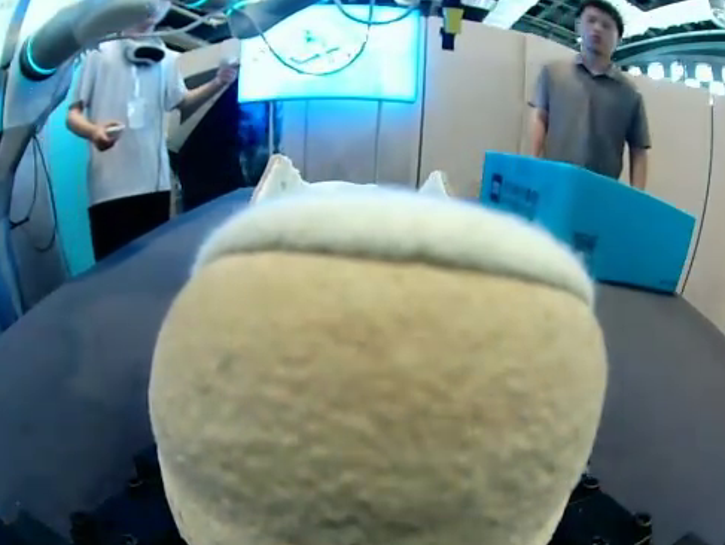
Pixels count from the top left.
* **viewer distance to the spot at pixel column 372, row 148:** 75.0 inches
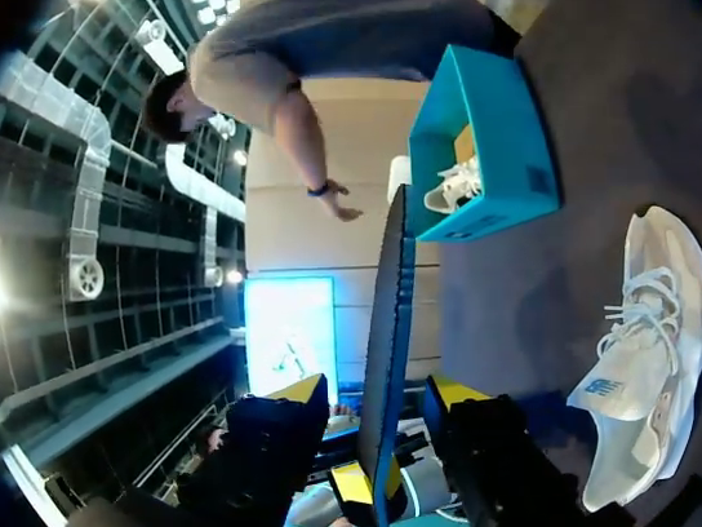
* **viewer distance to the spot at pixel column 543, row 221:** 13.8 inches
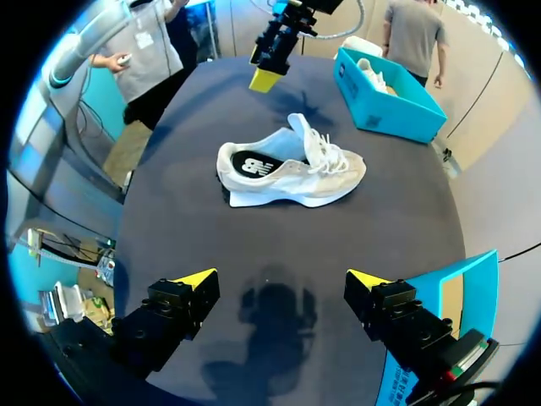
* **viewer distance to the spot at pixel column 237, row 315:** 10.6 inches
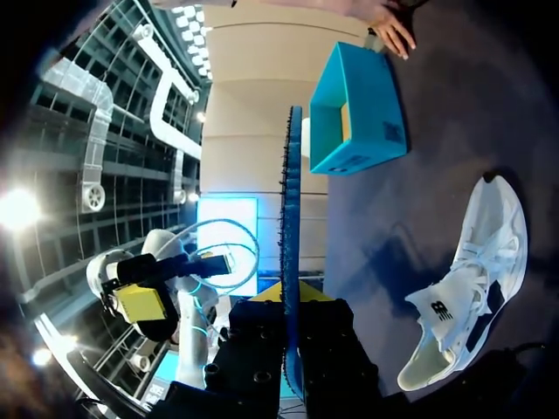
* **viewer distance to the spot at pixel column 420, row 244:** 11.4 inches
